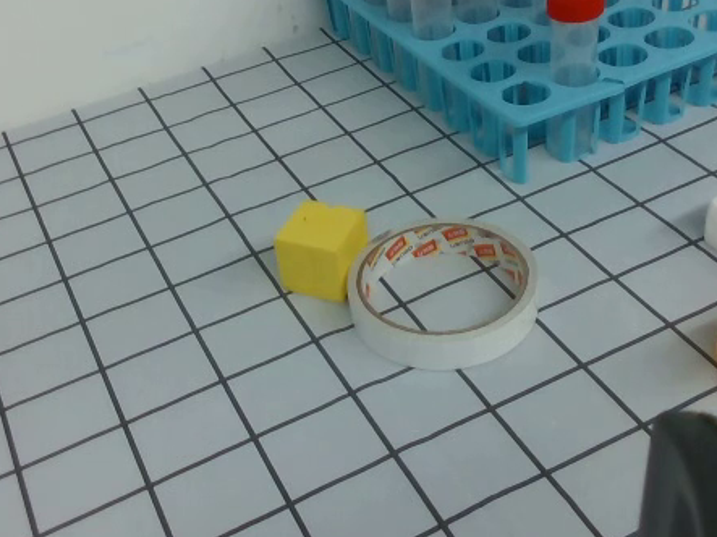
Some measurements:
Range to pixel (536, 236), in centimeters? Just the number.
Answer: 52.3
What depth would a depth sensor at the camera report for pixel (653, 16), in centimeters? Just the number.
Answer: 60.7
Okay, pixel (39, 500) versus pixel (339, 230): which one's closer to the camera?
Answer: pixel (39, 500)
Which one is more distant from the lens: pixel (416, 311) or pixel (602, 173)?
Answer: pixel (602, 173)
